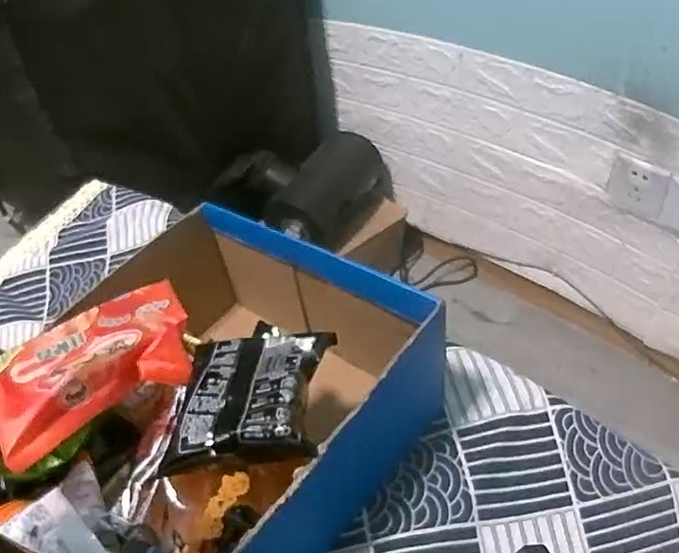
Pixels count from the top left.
Guess how far the surface at x=639, y=544 is from the lens. Measure in millimetres. Roughly is fine. Don't use digits.
Three hundred twenty-one millimetres.
If I'm looking through this camera, how far away is the surface at x=320, y=484? Measure in millimetres. Roughly is fine. Don't use digits.
Two hundred eighty-two millimetres.
How far away does the surface at x=580, y=84 sit from the point where this was shot? Measure in millimetres. Roughly is fine. Don't use digits.
Seven hundred eight millimetres.
how far behind the surface at x=45, y=428, depth-wise, is the surface at x=491, y=500? Measure in millimetres. Roughly is fine. Don't use digits.
Sixty-two millimetres.
Depth to the surface at x=185, y=535, please. Measure in millimetres. Roughly is fine. Don't use digits.
Two hundred ninety-four millimetres.
What is the direct line distance between the surface at x=418, y=175 and the surface at x=185, y=535? Measure in millimetres. Roughly is fine. Don't use digits.
Eight hundred nine millimetres.
